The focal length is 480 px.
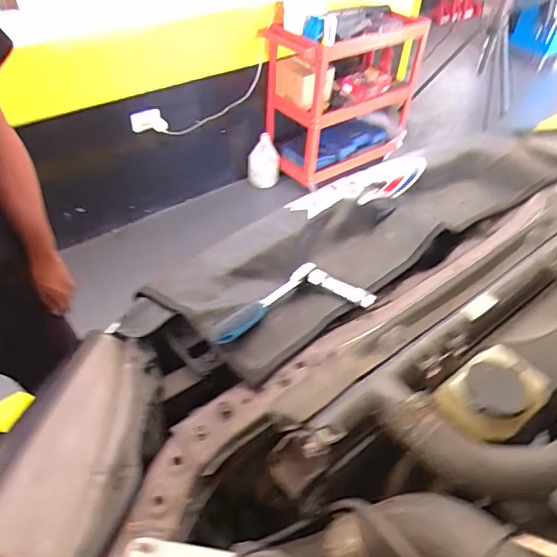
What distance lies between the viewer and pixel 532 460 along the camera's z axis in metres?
0.46

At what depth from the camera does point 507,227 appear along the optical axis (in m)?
0.76

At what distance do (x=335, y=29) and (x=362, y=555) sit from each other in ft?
7.03

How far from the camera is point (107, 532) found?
1.344ft

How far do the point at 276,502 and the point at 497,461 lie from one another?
0.25 m

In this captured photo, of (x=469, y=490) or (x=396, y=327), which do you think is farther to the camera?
(x=396, y=327)

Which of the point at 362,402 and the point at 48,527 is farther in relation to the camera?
the point at 362,402

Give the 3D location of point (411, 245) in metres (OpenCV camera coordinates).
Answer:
(0.194, -0.048, 0.696)

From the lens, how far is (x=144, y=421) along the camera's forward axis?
500 mm

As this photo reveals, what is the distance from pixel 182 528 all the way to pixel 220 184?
2192 millimetres

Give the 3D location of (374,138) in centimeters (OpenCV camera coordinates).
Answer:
(52.4, -76.9, 261.6)

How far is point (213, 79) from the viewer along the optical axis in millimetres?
2141

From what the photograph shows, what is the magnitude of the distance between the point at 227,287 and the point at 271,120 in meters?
2.15

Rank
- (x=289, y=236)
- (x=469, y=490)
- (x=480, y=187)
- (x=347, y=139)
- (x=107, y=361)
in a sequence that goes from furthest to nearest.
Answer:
1. (x=347, y=139)
2. (x=480, y=187)
3. (x=289, y=236)
4. (x=107, y=361)
5. (x=469, y=490)

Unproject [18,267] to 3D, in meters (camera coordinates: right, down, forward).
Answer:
(-0.429, -0.018, 0.787)

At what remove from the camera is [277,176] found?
8.429 ft

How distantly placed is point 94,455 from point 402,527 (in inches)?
11.54

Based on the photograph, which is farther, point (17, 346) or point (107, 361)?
point (17, 346)

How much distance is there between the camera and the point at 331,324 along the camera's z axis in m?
0.59

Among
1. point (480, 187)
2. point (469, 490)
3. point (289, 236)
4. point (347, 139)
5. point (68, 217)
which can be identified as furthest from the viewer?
point (347, 139)

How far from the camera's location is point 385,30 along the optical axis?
2.27m

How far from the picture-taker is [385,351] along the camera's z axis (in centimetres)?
56.6

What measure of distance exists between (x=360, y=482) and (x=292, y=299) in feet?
0.76
